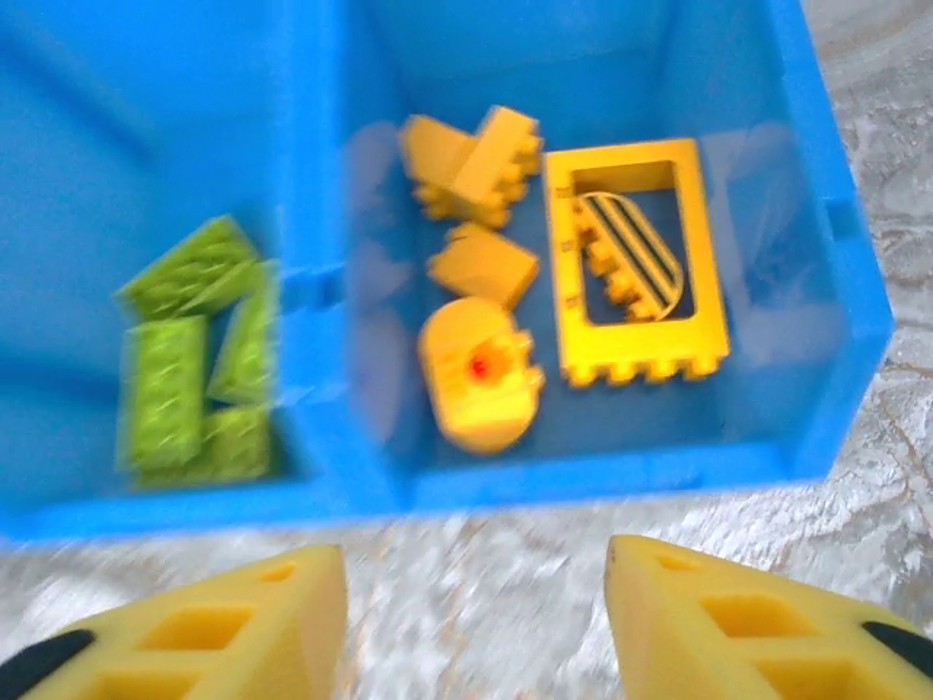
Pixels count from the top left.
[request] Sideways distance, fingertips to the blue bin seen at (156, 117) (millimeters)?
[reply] Left by 172 mm.
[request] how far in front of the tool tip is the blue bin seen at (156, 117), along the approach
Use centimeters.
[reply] About 26.7 cm.
